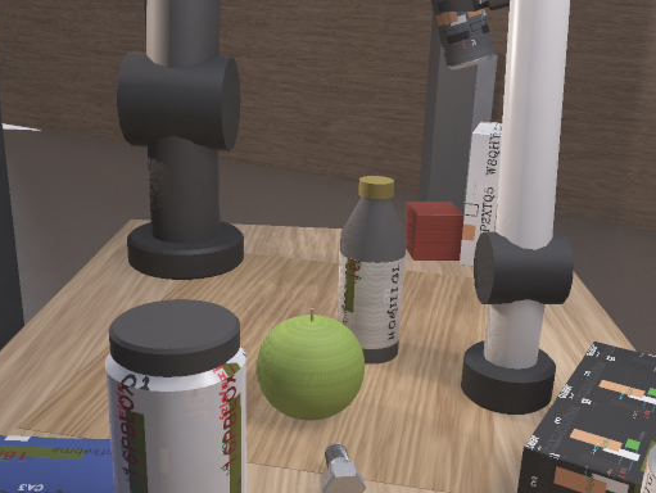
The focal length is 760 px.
Q: What is the distance between the block seen at (433, 230) and the bottle seen at (372, 271), measured point to point, in millimetres? Number only.
A: 305
Q: What is the distance between the box seen at (597, 456) and the jar seen at (179, 438), measured point to point, in millimetres? Number only.
A: 236
Q: What is the distance between pixel (73, 315) and pixel (136, 462), measured point to point, in millimetres? Number only.
A: 412
Q: What is the distance between pixel (491, 166) and pixel (482, 143), measured point to point, in millimetres? Number only.
A: 29
